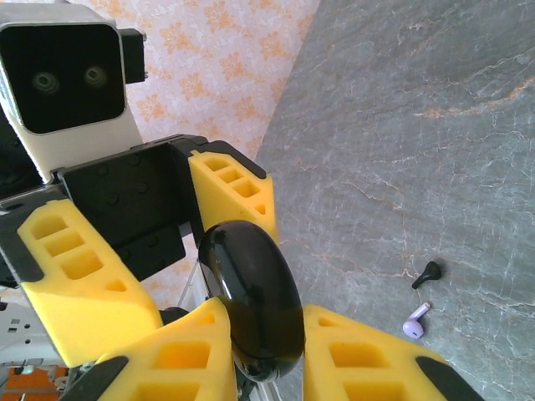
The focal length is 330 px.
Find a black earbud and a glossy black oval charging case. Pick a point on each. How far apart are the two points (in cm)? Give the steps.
Black earbud: pixel (428, 272), depth ~ 28.1 cm
Glossy black oval charging case: pixel (255, 292), depth ~ 8.0 cm
Gap in the image plane ~ 14.6 cm
Depth gap = 28.1 - 8.0 = 20.1 cm
Distance = sqrt(gap in the image plane**2 + depth gap**2) = sqrt(14.6**2 + 20.1**2) = 24.8 cm
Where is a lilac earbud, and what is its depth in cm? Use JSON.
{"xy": [416, 318], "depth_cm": 28.5}
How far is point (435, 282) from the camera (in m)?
0.284
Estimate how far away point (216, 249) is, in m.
0.089
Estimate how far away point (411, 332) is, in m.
0.281
